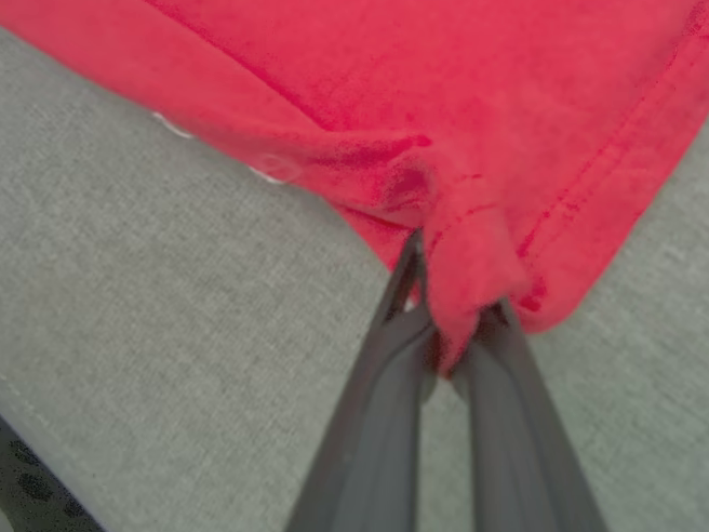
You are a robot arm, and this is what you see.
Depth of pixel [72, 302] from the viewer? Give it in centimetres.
16.0 cm.
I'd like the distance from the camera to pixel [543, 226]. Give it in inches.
5.1 in.
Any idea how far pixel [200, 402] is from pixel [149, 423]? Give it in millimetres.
16 mm.
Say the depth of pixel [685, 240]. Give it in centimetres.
12.6 cm.
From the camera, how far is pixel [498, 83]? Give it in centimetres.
13.7 cm.
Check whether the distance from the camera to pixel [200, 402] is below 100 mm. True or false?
False.
